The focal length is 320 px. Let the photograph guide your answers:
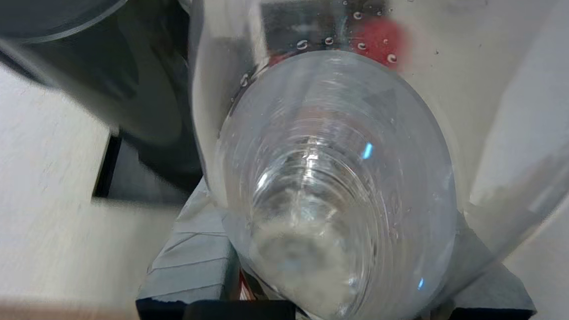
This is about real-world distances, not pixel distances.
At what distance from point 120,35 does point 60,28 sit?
1.13 inches

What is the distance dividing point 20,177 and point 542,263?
61.0cm

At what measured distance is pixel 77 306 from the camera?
0.341m

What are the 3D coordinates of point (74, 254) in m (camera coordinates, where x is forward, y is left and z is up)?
(0.363, 0.239, -0.108)

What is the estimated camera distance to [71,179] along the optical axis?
1.306ft

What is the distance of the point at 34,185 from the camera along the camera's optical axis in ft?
1.309

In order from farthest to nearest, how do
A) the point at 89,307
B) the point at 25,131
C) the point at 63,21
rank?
the point at 25,131, the point at 89,307, the point at 63,21

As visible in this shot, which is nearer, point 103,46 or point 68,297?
point 103,46

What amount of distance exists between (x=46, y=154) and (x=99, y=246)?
15.2cm

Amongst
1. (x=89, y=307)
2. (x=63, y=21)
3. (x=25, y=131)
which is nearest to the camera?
(x=63, y=21)

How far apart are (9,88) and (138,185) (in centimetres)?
26.6

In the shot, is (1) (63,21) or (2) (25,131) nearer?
(1) (63,21)

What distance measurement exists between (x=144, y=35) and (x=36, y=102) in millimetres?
363

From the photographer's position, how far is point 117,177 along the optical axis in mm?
391

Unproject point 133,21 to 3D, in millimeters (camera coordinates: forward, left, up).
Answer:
(183, 86, 78)

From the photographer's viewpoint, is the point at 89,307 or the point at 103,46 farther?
the point at 89,307

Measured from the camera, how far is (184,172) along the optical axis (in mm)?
359

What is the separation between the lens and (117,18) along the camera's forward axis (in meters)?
0.175

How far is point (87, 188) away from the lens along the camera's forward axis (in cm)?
39.1

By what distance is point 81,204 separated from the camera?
1.262 ft

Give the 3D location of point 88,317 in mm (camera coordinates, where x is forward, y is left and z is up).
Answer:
(337, 209, -168)

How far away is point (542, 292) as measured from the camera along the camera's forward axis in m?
0.312

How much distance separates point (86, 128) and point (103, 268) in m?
0.186
